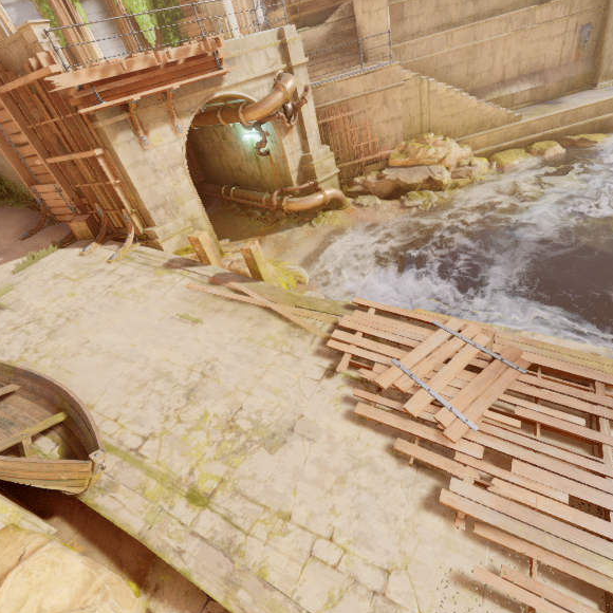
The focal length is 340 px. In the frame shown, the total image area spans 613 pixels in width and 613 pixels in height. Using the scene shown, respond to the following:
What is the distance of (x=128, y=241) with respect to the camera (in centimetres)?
1090

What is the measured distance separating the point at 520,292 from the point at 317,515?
337 inches

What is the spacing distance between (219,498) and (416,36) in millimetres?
19207

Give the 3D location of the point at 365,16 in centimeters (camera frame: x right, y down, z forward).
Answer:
(243, -1190, 1432)

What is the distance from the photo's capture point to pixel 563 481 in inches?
186

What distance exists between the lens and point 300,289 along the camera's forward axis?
35.4 ft

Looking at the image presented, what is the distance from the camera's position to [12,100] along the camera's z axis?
1009 cm

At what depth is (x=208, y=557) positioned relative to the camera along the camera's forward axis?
15.0 feet

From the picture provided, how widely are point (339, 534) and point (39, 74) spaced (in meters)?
12.0

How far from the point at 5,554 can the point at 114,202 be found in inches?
361

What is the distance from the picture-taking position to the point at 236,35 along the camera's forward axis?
1866 centimetres

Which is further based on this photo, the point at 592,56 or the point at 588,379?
the point at 592,56

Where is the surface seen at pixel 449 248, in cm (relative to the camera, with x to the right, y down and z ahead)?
(522, -207, 1225)

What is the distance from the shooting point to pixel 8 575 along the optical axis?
165 inches

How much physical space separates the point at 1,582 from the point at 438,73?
69.4 ft

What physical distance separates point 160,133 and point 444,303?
10.0 m

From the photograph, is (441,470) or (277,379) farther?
(277,379)

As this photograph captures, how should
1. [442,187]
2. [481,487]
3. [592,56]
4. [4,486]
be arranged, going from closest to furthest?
[481,487] < [4,486] < [442,187] < [592,56]

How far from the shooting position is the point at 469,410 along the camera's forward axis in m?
5.62

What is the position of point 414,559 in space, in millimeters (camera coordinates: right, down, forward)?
(1453, 3393, 4357)

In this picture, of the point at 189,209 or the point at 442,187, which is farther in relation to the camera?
the point at 442,187

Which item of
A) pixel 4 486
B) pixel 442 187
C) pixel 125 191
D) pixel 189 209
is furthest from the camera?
pixel 442 187

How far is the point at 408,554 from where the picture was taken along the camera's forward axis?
4.41 m
